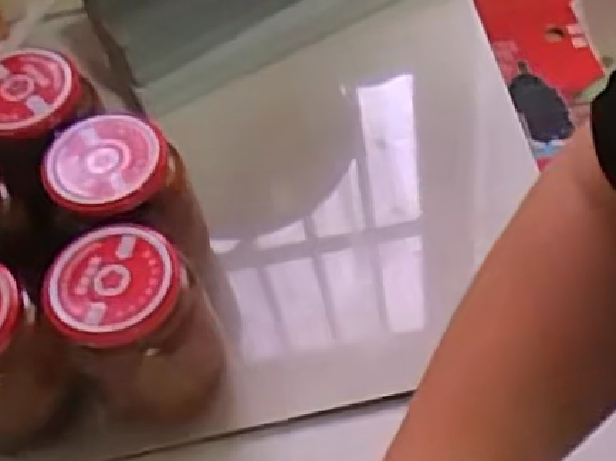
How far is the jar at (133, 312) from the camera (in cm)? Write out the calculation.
Edges: (82, 234), (198, 416)
Physical size ≈ 12.4 cm
Apparent size = sqrt((198 - 82)^2 + (416 - 234)^2) = 216 px
Focal length ≈ 940 px
Distance = focal length * physical size / apparent size = 940 * 12.4 / 216 = 54.0 cm
